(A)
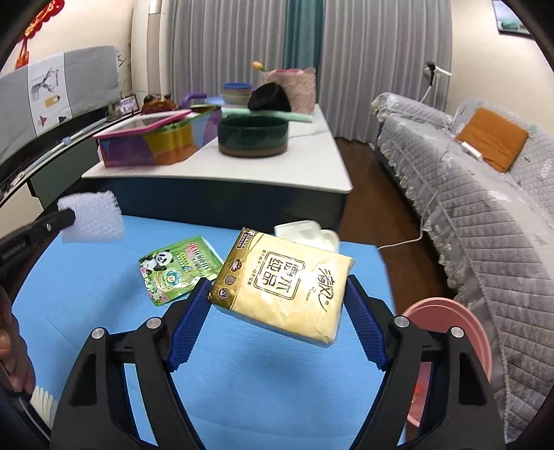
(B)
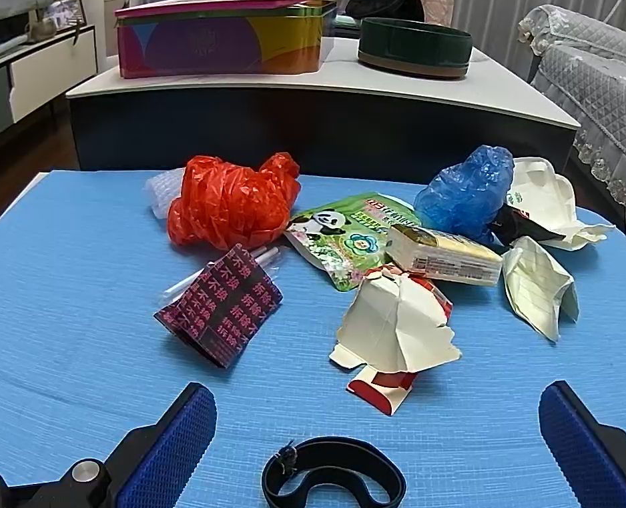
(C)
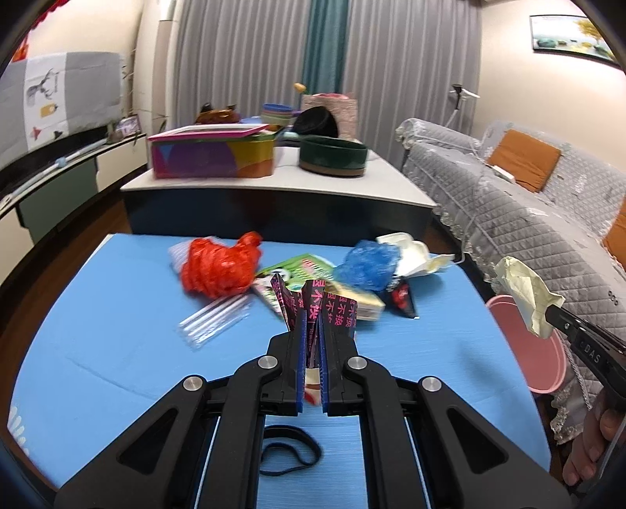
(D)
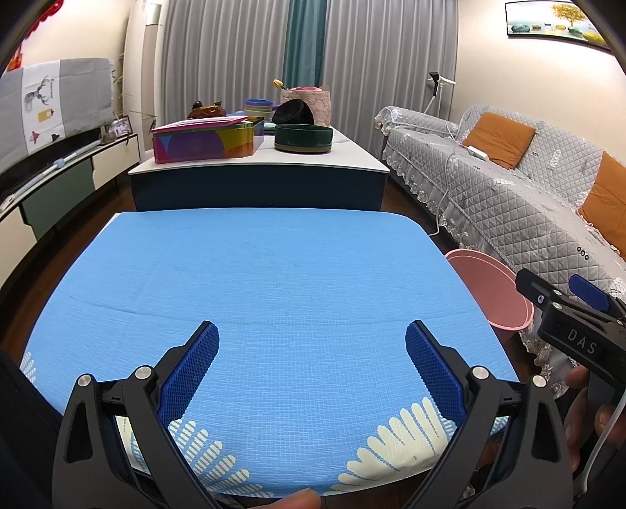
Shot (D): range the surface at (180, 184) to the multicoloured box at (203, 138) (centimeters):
11.0
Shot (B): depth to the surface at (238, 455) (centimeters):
19.6
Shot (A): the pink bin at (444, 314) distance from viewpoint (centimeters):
29.1
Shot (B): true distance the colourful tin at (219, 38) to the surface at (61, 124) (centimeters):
164.2
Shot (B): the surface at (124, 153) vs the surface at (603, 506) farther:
surface at (124, 153)
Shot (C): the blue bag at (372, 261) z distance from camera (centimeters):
27.4
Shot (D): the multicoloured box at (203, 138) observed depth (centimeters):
42.3
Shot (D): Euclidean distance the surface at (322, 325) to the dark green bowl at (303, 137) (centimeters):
40.6
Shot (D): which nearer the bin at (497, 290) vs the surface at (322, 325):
surface at (322, 325)
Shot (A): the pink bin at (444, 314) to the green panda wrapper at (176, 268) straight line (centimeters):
48.5
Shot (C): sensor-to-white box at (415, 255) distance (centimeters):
39.6
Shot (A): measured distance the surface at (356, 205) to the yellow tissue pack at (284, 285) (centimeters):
102.2
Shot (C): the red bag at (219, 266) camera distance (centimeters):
25.5
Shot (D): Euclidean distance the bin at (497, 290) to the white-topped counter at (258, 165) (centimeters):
62.7
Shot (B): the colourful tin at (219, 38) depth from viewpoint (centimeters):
38.6
